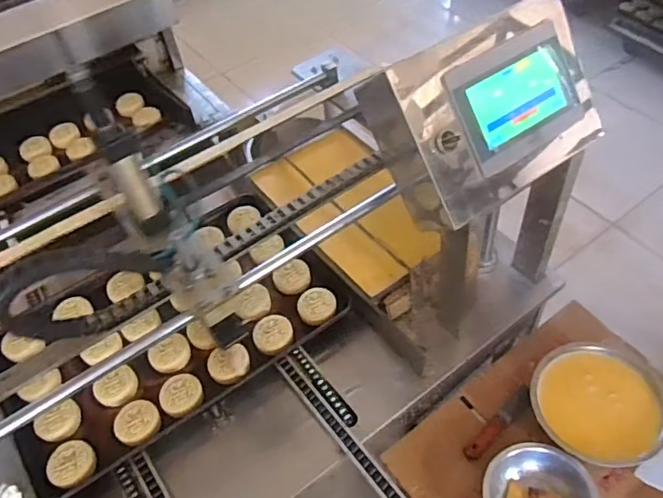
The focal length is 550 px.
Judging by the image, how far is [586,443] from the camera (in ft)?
2.891

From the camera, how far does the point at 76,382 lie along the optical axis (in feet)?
2.587

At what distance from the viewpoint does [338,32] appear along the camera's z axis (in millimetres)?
2768

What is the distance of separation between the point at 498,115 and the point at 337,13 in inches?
87.07

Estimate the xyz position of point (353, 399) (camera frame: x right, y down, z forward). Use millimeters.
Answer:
(39, 270, 968)

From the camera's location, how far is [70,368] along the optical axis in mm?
971

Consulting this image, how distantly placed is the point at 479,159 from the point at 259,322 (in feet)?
1.596

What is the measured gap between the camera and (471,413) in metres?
1.021

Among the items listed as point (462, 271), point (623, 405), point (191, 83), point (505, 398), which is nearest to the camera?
point (462, 271)

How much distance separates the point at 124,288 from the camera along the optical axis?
108.8cm

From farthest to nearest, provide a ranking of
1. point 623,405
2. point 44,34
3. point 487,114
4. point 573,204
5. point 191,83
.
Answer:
point 573,204
point 191,83
point 44,34
point 623,405
point 487,114

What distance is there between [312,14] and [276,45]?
0.224 metres

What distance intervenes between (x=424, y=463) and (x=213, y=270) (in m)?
0.538

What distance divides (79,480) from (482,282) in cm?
78.6

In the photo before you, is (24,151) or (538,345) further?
(24,151)

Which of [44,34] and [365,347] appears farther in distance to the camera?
[44,34]

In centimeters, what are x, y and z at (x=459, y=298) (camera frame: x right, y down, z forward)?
(20.8, 8.1, 88.4)

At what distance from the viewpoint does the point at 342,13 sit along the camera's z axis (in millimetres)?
2753

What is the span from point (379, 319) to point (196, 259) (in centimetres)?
36.4

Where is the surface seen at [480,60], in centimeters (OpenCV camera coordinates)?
(19.4, -24.4, 72.7)

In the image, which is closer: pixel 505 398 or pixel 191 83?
pixel 505 398

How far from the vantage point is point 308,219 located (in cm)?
111.3

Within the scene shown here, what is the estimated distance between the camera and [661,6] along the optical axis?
7.907ft
